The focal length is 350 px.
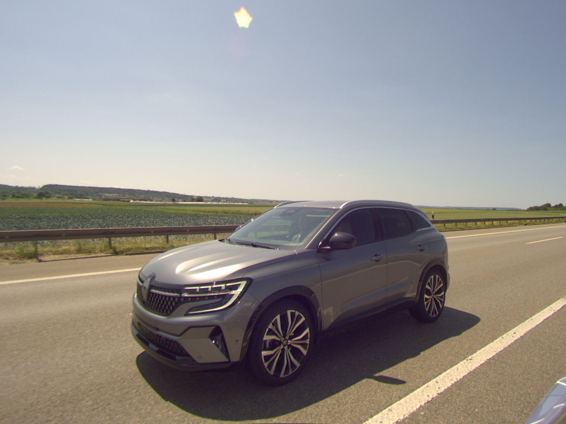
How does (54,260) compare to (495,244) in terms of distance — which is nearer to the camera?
(54,260)

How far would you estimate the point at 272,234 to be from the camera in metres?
4.82

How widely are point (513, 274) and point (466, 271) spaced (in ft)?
3.30

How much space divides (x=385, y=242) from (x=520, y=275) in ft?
18.9

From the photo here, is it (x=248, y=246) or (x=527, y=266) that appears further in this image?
(x=527, y=266)

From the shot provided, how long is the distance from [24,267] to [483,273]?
11315mm

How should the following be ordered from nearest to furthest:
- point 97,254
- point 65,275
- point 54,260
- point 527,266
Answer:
point 65,275
point 527,266
point 54,260
point 97,254

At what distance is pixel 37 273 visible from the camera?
324 inches

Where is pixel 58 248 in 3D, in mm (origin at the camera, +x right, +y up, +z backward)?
(-7409, -1173, -11677)

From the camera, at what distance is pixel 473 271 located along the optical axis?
8473 millimetres

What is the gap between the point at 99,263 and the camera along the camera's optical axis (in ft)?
31.8

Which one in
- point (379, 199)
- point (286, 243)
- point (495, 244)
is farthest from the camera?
point (495, 244)

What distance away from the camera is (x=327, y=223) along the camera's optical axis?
17.3 feet

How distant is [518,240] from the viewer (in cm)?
1704

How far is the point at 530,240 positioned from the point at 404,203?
1599 centimetres

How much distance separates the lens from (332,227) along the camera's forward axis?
503 cm

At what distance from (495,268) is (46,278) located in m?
10.7

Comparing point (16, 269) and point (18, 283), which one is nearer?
point (18, 283)

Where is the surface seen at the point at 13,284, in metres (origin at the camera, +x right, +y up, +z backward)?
(-5.29, -1.38, -6.97)

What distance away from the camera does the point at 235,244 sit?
430 cm

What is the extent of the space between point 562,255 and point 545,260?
1.70 metres

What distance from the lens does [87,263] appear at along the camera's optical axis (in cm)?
970

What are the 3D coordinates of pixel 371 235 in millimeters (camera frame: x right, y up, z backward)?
(1161, -289, -4580)
